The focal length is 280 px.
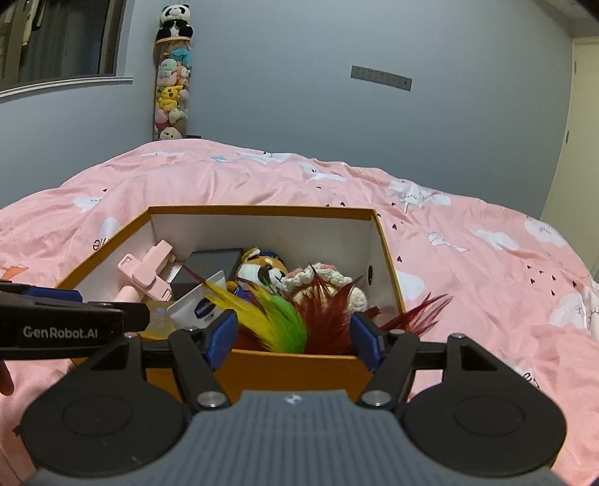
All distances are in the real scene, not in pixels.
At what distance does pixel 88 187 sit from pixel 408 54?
2.01 meters

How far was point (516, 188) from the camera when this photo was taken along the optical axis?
173.9 centimetres

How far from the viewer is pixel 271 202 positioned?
47.8 cm

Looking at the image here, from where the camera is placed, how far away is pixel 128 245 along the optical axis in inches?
11.79

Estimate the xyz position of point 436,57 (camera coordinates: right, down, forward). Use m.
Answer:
(0.999, -1.374, 1.438)

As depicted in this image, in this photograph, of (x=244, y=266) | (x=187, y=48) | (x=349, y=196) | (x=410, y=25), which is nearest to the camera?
(x=244, y=266)

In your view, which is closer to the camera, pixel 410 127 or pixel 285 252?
pixel 285 252

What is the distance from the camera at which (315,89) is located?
1738mm

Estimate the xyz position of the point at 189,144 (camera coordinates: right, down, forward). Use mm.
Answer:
(-392, -398, 942)

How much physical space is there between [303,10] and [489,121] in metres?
1.59

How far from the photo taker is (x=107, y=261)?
10.29 inches

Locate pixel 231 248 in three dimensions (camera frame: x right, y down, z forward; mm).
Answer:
(-82, -3, 361)

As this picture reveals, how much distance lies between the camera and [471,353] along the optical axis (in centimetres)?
7.5

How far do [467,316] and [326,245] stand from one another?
227 mm

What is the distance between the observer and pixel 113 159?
2.376 ft

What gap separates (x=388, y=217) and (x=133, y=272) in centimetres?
44.9

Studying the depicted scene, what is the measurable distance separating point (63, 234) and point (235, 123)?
1.85 meters

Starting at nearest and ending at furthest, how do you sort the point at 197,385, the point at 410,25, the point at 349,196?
the point at 197,385 → the point at 349,196 → the point at 410,25

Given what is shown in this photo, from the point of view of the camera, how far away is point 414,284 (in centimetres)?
39.3

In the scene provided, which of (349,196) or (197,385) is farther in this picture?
(349,196)

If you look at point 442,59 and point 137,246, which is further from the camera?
point 442,59

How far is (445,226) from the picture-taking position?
631 millimetres

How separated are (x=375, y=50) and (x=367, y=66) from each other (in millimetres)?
144
